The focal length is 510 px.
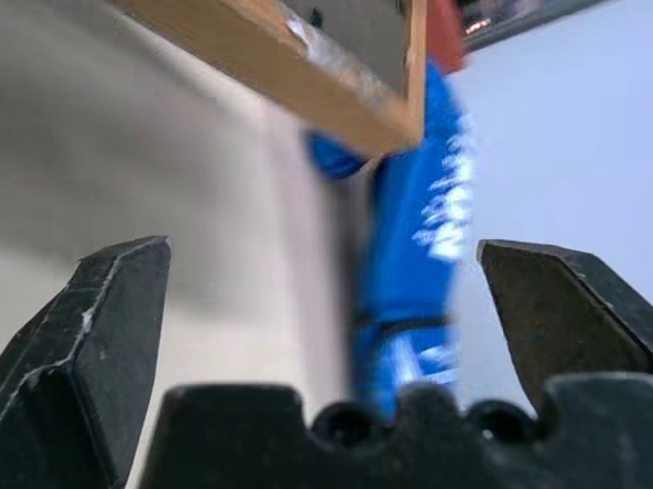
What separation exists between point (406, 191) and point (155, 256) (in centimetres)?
26.1

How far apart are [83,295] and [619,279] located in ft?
0.257

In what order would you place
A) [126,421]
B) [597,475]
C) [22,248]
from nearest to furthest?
[597,475], [126,421], [22,248]

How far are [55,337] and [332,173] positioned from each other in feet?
1.078

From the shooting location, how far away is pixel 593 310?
0.235 ft

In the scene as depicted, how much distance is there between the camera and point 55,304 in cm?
6.7

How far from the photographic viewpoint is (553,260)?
0.270ft

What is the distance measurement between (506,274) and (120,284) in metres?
0.070

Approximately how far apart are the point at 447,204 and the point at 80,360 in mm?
310

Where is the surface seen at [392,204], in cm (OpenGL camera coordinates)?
(4.3, 2.7, -33.7)

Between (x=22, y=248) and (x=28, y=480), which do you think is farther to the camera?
(x=22, y=248)

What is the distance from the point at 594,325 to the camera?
71 millimetres

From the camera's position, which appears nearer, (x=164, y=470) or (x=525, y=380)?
(x=164, y=470)

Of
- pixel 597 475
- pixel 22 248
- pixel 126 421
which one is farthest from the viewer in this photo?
pixel 22 248

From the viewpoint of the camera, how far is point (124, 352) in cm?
7.3

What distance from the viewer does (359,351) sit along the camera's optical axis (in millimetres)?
331

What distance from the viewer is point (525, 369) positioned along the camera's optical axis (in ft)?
0.302

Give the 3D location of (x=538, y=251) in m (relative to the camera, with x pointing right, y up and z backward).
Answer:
(0.036, -0.001, -0.088)

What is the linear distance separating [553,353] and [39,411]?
74 mm

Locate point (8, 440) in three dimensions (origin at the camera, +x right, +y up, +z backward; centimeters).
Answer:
(-3.5, -2.2, -5.3)

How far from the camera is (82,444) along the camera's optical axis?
64mm

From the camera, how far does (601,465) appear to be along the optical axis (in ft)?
0.149

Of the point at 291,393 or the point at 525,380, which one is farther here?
the point at 525,380
